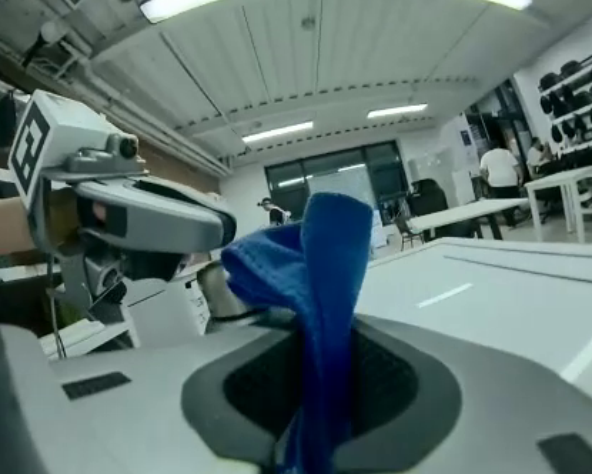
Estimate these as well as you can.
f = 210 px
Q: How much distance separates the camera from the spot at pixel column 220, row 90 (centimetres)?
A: 242.8 centimetres, roughly.
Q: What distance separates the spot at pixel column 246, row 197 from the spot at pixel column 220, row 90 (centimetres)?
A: Approximately 251.2 centimetres.
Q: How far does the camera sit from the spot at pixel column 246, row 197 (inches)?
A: I'd say 185.7 inches.
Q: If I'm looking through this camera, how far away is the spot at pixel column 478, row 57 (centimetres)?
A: The spot at pixel column 478, row 57 sits about 189.5 centimetres away.
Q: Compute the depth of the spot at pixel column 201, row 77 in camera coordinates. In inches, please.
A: Close to 82.6 inches.
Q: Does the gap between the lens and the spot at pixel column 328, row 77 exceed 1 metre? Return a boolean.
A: True
